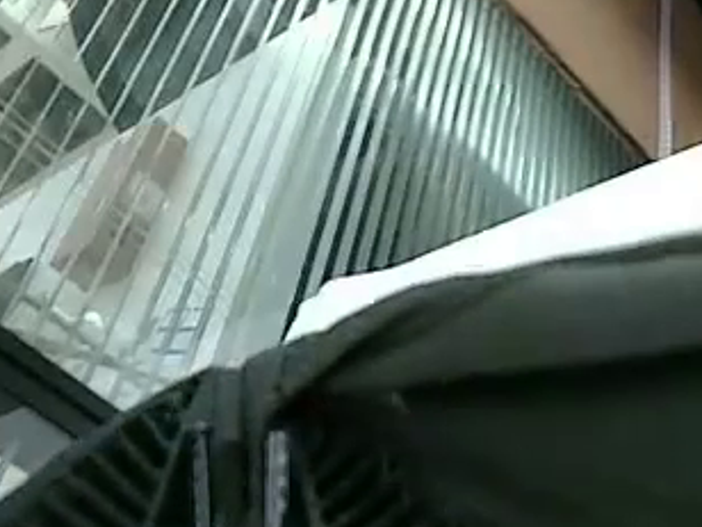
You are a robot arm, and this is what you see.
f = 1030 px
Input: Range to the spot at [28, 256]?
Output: roughly 0.780 m
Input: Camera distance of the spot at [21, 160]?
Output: roughly 0.815 m
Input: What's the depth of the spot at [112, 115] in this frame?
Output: roughly 0.897 m
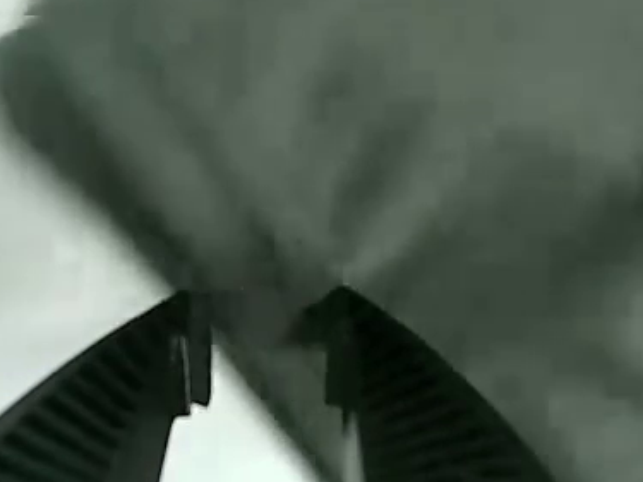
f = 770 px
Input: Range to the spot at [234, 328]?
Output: roughly 0.133 m
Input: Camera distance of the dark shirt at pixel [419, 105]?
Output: roughly 0.121 m
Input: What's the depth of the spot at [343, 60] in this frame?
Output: roughly 0.115 m
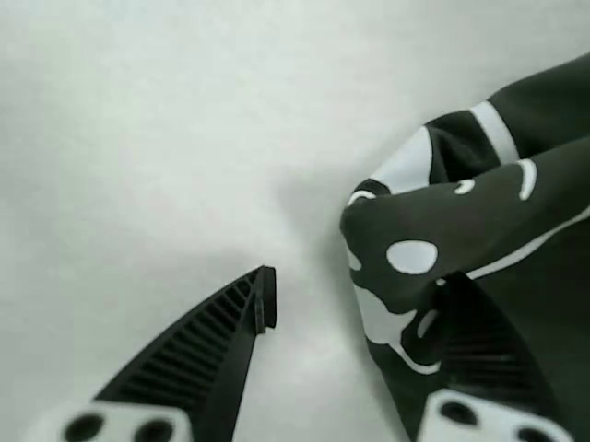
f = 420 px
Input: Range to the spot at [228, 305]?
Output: roughly 0.111 m
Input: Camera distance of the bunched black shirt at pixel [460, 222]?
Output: roughly 0.106 m
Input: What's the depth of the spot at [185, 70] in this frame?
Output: roughly 0.132 m
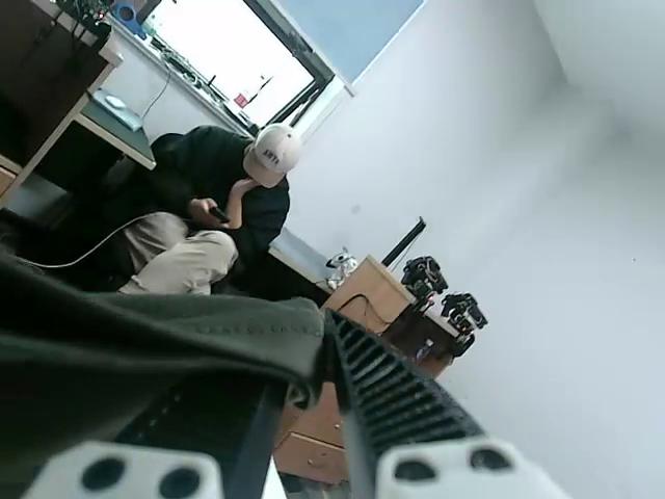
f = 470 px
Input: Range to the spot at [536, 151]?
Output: roughly 2.957 m
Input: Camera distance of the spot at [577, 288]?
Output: roughly 2.604 m
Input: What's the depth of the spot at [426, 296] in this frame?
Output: roughly 2.012 m
